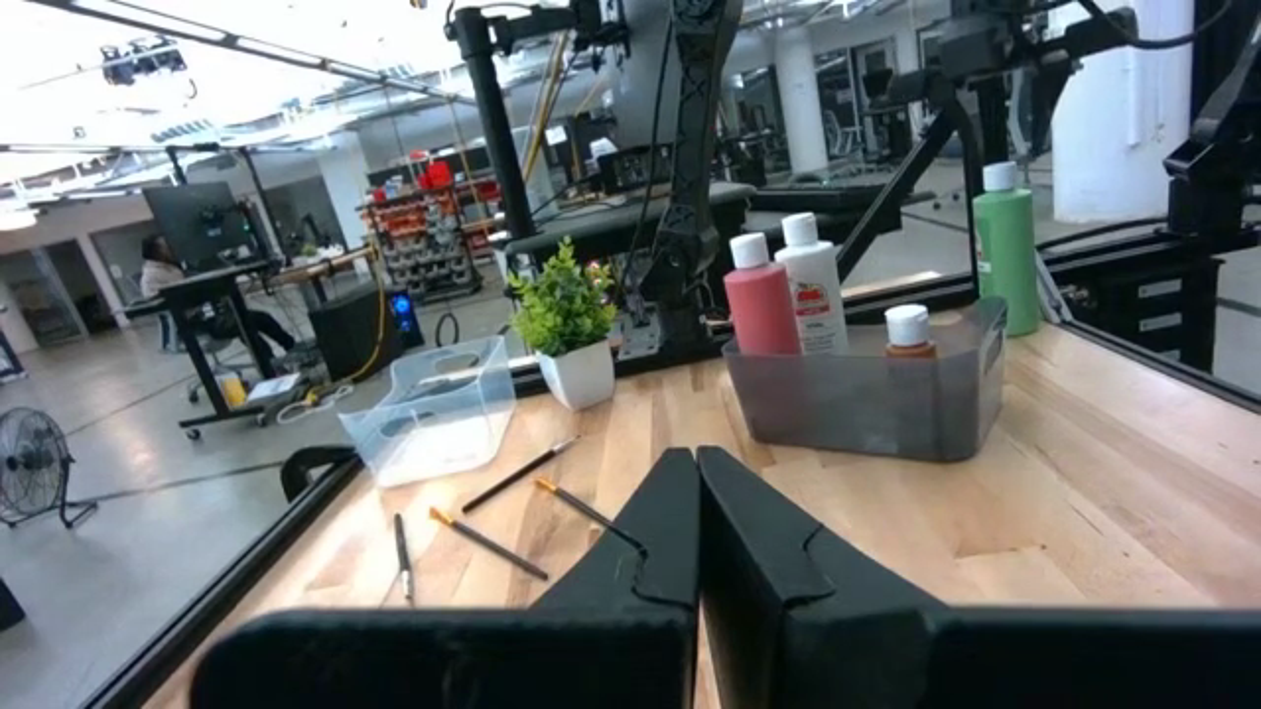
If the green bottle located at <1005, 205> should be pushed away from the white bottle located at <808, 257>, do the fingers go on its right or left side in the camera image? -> left
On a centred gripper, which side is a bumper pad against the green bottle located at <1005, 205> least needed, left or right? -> left
